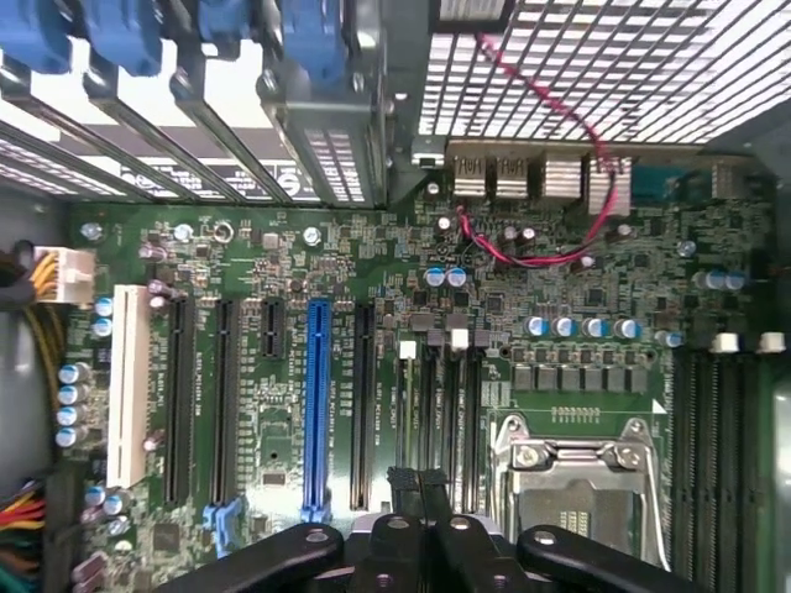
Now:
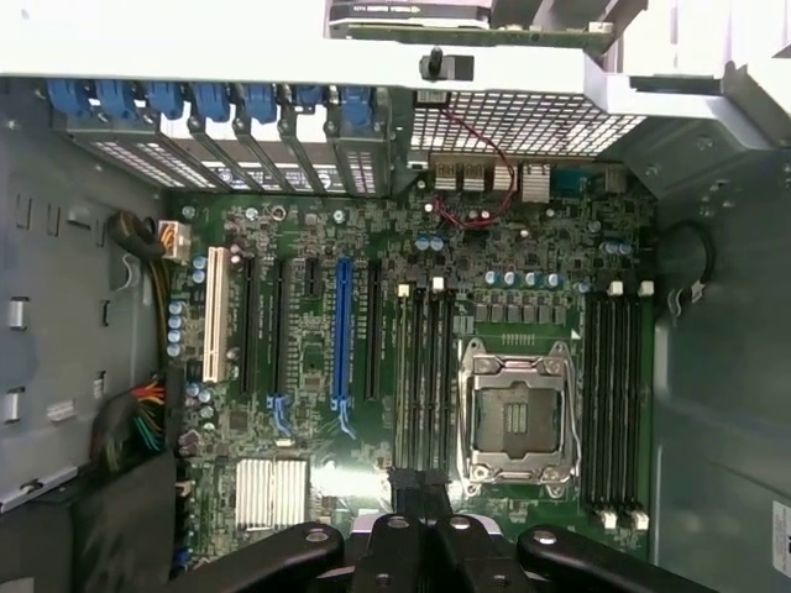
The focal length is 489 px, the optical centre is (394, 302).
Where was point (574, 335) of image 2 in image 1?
[656, 408]
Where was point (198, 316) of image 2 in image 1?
[107, 384]
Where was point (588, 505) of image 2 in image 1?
out of view
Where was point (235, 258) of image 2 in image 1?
[157, 300]
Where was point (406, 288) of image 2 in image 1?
[411, 344]
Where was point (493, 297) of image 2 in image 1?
[539, 353]
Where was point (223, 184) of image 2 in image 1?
[136, 190]
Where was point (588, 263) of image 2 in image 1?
[677, 303]
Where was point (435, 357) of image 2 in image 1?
[455, 443]
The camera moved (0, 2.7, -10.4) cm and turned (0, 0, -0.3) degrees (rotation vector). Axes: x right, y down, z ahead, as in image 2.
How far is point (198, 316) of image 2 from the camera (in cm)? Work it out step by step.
Same point in image 1: (107, 384)
Lens distortion: small
With the camera's turn undone = (107, 384) rotated by (0, 0, 0.3) degrees = (107, 382)
Shift in x = 107 - 198 = -91 px
Pixels from centre = 107 - 394 = -287 px
Depth = (focal length * move right - pixels from centre * move ahead) / shift = (489 * 0 - (-287) * (-10.4)) / (-91) = (0 - 2984.8) / (-91) = -2984.8 / (-91) = 32.8 cm
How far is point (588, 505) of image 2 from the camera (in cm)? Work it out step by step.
Same point in image 1: out of view, so can't triangulate
Depth ≈ 31.7 cm
